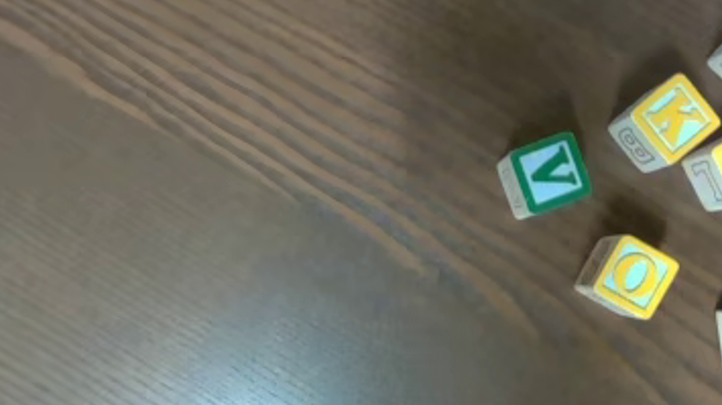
camera frame: the location of the green-marked cube at x=542, y=169 relative to the yellow-faced cube at x=629, y=273, as left/right, up/down, forward/back distances? Answer in millimeters. Answer: Left: 40 millimeters, up: 46 millimeters, back: 1 millimeter
Is the yellow-faced cube at x=629, y=273 too wide to be grasped by fingers that can open only to 20 millimeters? Answer yes or no. Answer: Yes
